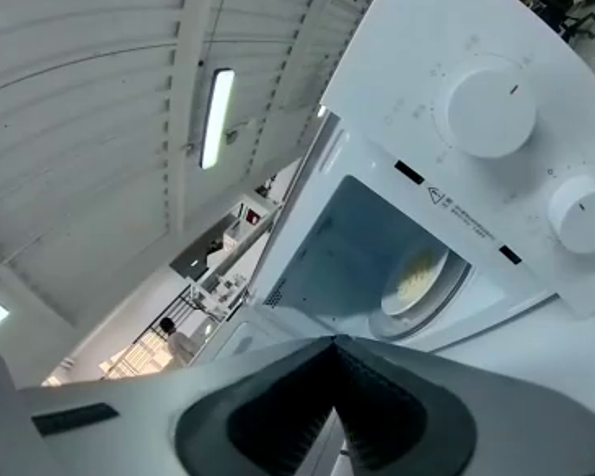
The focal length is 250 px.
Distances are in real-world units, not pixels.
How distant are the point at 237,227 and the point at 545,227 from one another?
3.81 metres

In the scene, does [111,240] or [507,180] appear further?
[111,240]

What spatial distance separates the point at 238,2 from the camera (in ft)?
5.78

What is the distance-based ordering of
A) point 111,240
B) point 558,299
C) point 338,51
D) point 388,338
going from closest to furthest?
point 558,299 → point 388,338 → point 111,240 → point 338,51

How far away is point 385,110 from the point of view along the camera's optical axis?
11.9 centimetres

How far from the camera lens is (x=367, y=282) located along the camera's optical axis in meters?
0.49

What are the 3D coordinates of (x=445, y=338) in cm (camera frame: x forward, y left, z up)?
(24.0, -16.5, -11.8)

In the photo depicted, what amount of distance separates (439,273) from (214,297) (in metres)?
2.94

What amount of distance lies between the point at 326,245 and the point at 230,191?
408.9 cm

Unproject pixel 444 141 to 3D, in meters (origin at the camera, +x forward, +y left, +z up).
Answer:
(0.113, -0.079, 0.053)

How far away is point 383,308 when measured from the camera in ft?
1.14

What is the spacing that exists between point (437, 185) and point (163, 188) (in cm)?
333.0

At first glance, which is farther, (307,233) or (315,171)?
(307,233)

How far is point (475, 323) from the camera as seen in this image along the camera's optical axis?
0.21m

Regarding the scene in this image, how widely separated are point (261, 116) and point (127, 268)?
2982 millimetres

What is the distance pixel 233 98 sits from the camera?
284.6cm

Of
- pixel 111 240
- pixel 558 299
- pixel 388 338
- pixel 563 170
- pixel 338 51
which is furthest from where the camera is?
pixel 338 51

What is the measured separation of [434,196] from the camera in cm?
14.9

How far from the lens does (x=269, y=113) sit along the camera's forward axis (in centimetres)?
375.5

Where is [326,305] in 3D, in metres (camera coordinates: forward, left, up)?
(0.433, -0.051, -0.122)

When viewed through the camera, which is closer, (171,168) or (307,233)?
(307,233)

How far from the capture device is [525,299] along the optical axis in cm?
15.8

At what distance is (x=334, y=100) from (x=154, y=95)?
2.49 meters
